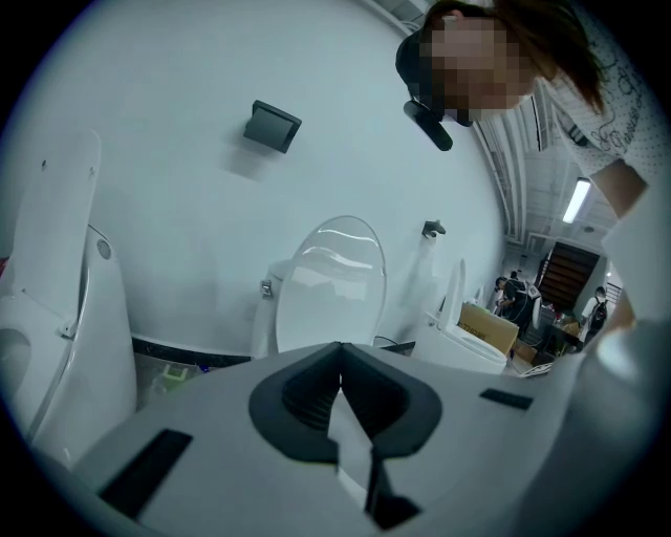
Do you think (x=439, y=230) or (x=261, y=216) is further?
(x=439, y=230)

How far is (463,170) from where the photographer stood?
1.102 meters

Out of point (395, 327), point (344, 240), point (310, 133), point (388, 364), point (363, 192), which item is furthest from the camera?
point (395, 327)

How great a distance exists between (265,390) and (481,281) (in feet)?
11.041

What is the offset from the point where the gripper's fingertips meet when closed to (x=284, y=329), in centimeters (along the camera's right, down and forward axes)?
(-13.5, 9.8, 25.6)

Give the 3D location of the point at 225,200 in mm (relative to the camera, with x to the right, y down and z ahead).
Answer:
(-387, -238, 466)

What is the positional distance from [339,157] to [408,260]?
2.456 ft

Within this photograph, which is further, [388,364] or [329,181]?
[329,181]

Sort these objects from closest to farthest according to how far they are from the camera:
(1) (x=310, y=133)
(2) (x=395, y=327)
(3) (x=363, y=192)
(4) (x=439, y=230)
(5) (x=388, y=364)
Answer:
(5) (x=388, y=364) < (1) (x=310, y=133) < (3) (x=363, y=192) < (4) (x=439, y=230) < (2) (x=395, y=327)

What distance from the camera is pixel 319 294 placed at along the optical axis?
1.345ft

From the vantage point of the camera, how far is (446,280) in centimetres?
138.1

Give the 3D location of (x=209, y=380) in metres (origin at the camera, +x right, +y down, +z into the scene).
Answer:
(-0.060, 0.053, 0.054)

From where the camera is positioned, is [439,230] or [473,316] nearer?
[439,230]

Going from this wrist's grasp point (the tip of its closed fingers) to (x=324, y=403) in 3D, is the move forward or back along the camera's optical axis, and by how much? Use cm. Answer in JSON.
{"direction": "back", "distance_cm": 2.6}

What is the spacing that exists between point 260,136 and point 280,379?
1.985 feet

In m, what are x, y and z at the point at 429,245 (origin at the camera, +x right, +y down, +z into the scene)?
(0.696, -0.169, 1.080)

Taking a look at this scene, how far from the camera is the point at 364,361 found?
0.082m

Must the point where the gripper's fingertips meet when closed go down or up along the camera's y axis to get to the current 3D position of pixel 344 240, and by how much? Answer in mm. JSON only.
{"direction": "up", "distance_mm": 131}

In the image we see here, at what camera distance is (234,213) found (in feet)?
1.614

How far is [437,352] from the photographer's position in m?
0.891

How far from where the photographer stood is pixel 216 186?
1.429ft

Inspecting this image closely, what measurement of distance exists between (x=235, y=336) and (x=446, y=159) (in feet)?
5.799

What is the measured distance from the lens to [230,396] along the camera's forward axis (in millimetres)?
47

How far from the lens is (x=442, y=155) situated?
0.911 metres

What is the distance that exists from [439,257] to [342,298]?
1151 millimetres

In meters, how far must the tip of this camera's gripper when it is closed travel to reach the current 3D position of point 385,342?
1.205

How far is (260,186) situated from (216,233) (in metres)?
0.233
